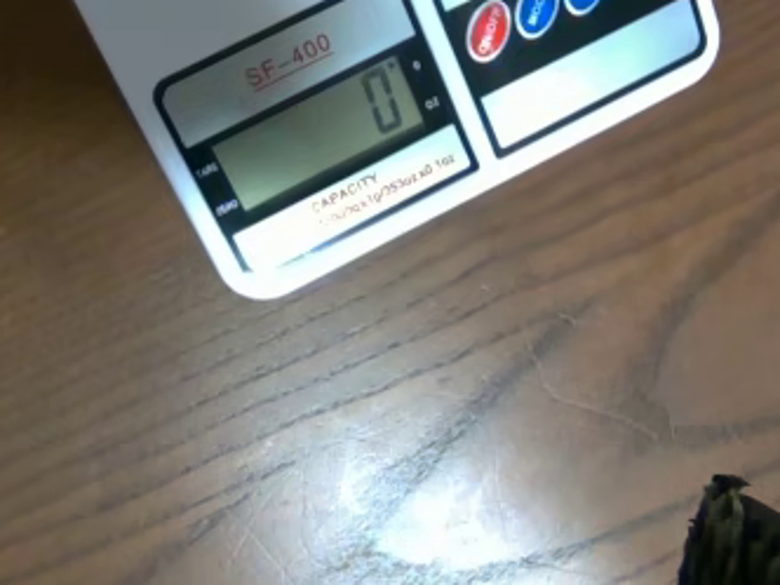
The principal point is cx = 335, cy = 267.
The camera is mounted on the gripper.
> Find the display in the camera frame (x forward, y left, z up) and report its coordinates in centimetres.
(19.3, -0.6, 3.9)
